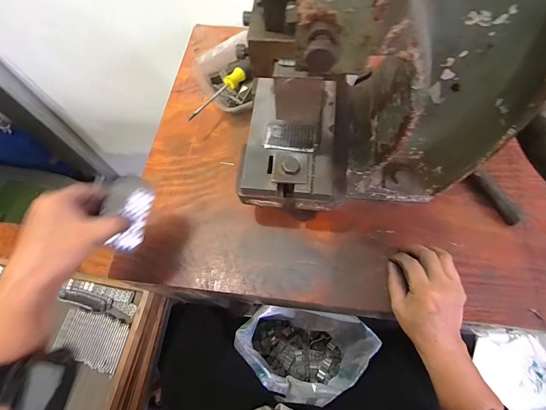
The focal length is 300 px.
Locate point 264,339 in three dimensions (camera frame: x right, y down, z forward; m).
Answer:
(-0.024, 0.413, 0.902)

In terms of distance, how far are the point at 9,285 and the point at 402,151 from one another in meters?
0.46

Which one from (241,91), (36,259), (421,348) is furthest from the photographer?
(241,91)

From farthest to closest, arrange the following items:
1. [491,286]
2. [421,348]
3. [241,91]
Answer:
1. [241,91]
2. [491,286]
3. [421,348]

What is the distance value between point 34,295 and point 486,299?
1.597 feet

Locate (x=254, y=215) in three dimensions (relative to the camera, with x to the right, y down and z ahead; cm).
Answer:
(-2.5, 1.5, 42.5)

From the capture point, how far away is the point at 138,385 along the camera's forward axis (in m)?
0.53

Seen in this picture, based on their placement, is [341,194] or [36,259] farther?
[341,194]

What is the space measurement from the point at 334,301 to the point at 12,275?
32.7 cm

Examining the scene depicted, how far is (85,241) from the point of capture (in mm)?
285

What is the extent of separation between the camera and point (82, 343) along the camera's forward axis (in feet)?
1.67

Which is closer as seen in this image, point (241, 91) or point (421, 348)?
point (421, 348)

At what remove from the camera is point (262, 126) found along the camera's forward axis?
0.36 metres

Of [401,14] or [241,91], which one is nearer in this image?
[401,14]

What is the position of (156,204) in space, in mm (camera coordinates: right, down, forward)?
(-169, 0, 438)

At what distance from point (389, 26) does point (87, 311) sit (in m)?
0.60

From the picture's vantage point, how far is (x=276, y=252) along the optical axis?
1.328 ft

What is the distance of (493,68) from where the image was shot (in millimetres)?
278

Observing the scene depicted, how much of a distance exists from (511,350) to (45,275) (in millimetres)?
971

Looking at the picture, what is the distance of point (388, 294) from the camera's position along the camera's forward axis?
36.9cm

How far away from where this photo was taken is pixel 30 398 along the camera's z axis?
241 millimetres

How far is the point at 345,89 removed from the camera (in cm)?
41.1

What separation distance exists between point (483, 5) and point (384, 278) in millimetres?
295
